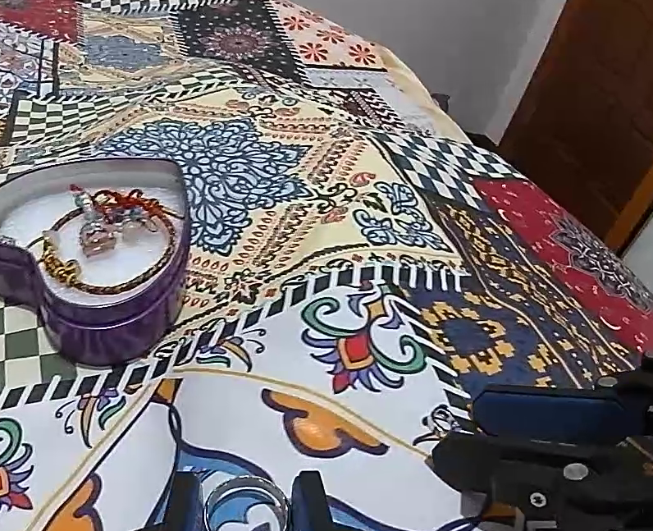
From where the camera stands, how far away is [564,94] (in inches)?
73.77

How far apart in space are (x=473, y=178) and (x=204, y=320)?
0.262 metres

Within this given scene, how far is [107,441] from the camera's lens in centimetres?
15.5

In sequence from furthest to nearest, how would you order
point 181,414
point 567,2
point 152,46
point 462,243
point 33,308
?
point 567,2
point 152,46
point 462,243
point 33,308
point 181,414

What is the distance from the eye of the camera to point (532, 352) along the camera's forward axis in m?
0.204

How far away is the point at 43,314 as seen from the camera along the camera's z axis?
0.176 meters

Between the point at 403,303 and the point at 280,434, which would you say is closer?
the point at 280,434

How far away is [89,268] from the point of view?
189 mm

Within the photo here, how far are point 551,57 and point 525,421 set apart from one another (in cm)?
219.6

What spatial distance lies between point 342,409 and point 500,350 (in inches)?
3.25

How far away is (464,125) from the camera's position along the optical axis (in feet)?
7.271

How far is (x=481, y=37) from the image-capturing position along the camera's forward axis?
1.867 meters

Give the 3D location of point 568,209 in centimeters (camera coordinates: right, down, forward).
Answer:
(98.8, -26.1, 188.9)

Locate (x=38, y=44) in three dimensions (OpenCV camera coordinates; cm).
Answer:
(-30.9, -26.9, 46.9)

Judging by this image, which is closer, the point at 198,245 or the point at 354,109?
the point at 198,245

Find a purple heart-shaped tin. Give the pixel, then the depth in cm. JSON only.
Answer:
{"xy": [85, 260], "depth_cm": 19.2}

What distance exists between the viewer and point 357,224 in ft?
0.781

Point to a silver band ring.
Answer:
(247, 520)

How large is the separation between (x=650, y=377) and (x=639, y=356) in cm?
12.8
